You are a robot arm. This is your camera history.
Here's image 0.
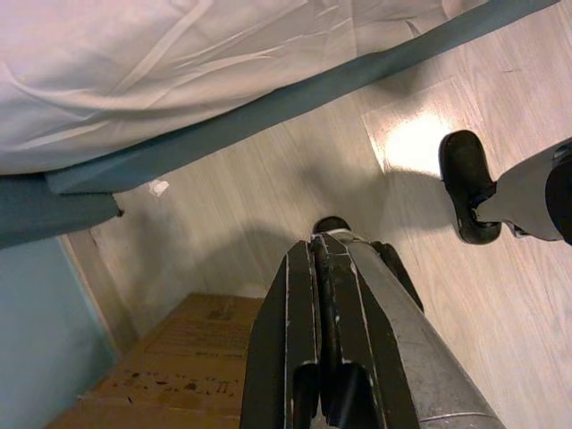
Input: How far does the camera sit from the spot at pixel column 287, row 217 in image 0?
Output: 669mm
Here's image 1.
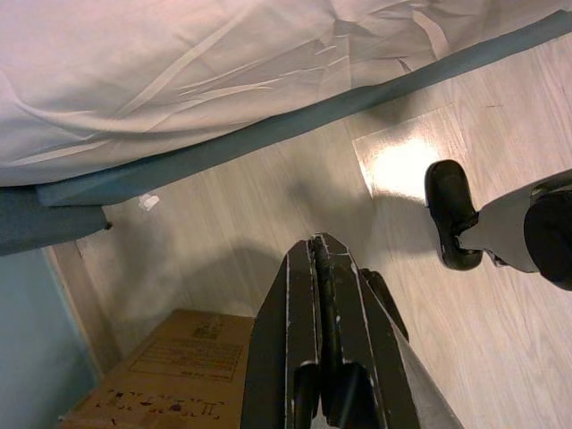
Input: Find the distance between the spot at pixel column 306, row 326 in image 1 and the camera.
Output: 69mm
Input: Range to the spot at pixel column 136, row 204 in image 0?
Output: 699mm
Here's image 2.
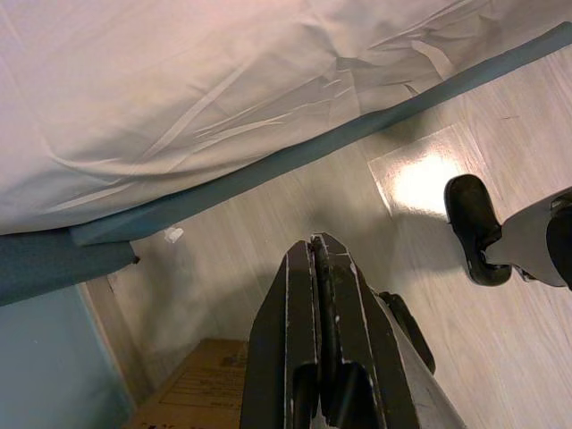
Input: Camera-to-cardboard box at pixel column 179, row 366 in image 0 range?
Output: 447mm
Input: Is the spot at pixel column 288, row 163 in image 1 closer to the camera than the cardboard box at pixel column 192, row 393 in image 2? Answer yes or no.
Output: no
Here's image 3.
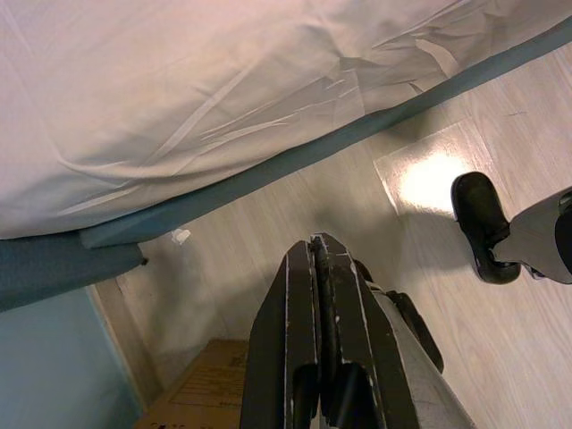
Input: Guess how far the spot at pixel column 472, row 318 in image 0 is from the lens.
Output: 661mm
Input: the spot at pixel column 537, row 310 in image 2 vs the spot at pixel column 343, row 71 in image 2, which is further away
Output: the spot at pixel column 537, row 310 in image 2
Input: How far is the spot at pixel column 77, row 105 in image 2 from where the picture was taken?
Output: 300mm
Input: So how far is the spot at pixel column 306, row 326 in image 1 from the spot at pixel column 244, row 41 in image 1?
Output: 254mm
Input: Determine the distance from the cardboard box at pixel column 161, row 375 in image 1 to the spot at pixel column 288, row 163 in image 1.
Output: 387mm
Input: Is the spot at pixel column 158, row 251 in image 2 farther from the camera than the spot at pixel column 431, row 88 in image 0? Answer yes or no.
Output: yes
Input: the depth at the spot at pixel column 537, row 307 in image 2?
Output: 631mm
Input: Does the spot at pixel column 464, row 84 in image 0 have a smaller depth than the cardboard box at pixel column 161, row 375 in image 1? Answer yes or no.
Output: no
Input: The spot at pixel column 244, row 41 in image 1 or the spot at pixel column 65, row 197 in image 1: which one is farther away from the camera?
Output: the spot at pixel column 65, row 197 in image 1
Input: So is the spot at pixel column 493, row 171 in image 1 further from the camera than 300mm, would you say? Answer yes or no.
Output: yes
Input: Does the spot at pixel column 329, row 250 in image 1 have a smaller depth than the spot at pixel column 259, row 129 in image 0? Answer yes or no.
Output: yes
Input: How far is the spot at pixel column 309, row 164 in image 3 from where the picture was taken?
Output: 658mm
